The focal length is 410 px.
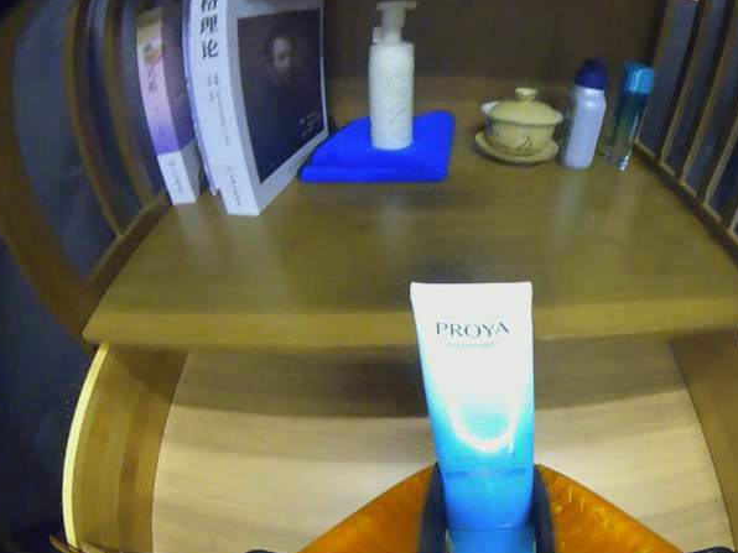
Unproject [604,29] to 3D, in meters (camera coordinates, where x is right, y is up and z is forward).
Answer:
(0.246, 0.354, 0.338)

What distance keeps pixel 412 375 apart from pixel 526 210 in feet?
0.613

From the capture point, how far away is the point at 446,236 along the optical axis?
0.300m

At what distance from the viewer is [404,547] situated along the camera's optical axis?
80mm

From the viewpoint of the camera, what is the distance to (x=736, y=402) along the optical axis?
7.78 inches

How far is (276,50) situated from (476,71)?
24.7cm

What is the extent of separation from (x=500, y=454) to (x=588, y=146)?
14.55 inches

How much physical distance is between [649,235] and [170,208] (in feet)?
1.502

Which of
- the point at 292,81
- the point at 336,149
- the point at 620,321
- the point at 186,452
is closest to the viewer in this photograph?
the point at 620,321

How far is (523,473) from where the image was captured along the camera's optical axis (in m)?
0.106

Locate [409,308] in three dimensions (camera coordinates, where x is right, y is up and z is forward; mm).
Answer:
(24, -23, 247)

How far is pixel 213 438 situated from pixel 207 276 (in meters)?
0.154

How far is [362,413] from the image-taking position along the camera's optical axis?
0.310 m

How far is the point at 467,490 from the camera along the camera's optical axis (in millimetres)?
109

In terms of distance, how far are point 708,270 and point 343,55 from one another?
46.3 centimetres

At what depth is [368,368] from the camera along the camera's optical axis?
34.2 cm

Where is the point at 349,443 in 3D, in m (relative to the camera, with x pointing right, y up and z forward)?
(-0.022, -0.146, 0.292)

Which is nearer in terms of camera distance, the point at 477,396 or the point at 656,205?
the point at 477,396

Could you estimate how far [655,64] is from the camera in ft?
1.091

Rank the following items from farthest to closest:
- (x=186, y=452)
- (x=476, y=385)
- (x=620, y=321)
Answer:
(x=186, y=452), (x=620, y=321), (x=476, y=385)

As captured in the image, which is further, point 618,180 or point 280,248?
point 618,180

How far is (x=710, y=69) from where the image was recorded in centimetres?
23.4
